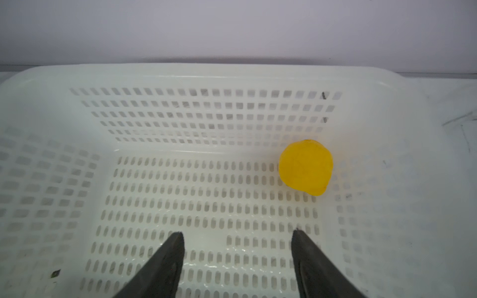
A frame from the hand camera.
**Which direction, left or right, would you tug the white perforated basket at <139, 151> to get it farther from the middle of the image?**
left

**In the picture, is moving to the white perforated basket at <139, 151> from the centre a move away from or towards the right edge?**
away from

